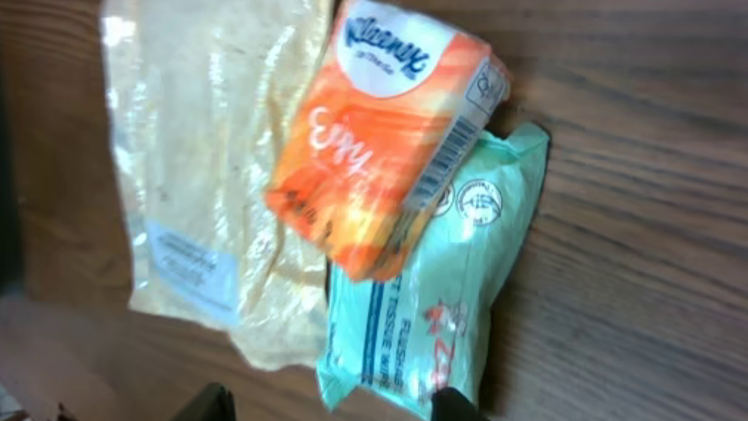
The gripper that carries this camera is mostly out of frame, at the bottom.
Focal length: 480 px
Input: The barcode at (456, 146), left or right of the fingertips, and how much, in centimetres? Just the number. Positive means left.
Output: -3.1
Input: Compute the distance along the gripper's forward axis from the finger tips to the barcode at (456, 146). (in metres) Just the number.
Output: 0.060
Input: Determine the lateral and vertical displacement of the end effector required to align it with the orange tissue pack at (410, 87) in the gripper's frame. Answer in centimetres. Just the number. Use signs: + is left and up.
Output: [-1.8, 5.3]
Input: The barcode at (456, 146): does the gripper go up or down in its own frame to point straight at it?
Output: up
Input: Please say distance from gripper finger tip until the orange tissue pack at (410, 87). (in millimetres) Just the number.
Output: 85
